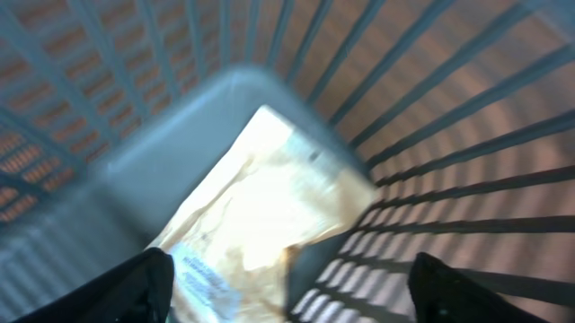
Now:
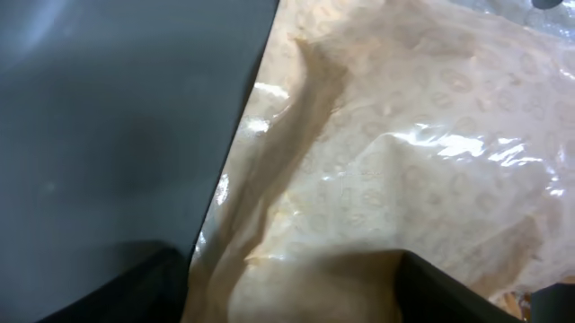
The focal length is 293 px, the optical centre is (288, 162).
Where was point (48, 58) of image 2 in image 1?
[176, 130]
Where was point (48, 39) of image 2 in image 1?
[178, 125]
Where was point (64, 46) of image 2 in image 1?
[182, 128]
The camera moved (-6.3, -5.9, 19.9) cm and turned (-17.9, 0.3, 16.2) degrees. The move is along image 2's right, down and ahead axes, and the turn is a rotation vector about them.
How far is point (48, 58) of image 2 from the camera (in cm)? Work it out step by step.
In image 1: (176, 130)
Lens distortion: small
Corrected for the turn = (176, 130) rotated by (17.9, -0.3, -16.2) degrees = (148, 69)
Disparity in x = 148 - 48 = 100 px
Pixels from centre = 148 - 288 = -140 px
Depth = (focal length · move right - pixels from centre · move ahead) / disparity = (293 · (-6.3) - (-140) · 19.9) / 100 = (-1845.9 - (-2786)) / 100 = 940.1 / 100 = 9.4 cm
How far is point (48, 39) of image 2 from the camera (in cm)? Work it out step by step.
In image 1: (178, 125)
Lens distortion: small
Corrected for the turn = (178, 125) rotated by (17.9, -0.3, -16.2) degrees = (148, 63)
Disparity in x = 148 - 48 = 100 px
Pixels from centre = 148 - 288 = -140 px
Depth = (focal length · move right - pixels from centre · move ahead) / disparity = (293 · (-6.3) - (-140) · 19.9) / 100 = (-1845.9 - (-2786)) / 100 = 940.1 / 100 = 9.4 cm
